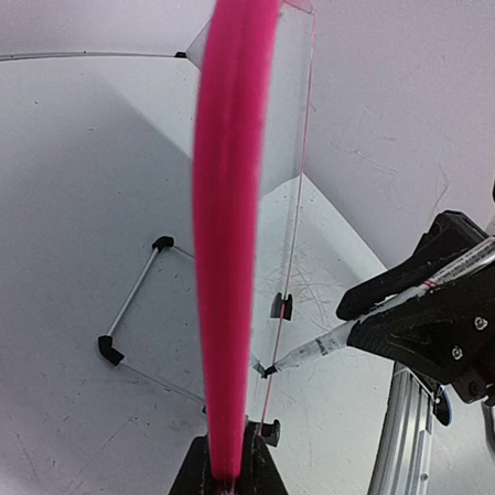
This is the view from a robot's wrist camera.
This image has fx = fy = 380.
Prompt: Wiping the photo from its left edge toward its right edge, which gets reached sooner, the pink bar at (244, 24) or the marker at (494, 247)?
Response: the pink bar

Prompt: If the picture were rotated 270 degrees clockwise, would the pink bar at (244, 24) appear above or below the marker at (494, 247)?
Response: below

Prompt: Using a camera frame where z increases straight out from the lens, is the z value of the pink bar at (244, 24) larger than that of the marker at (494, 247)?
Response: no

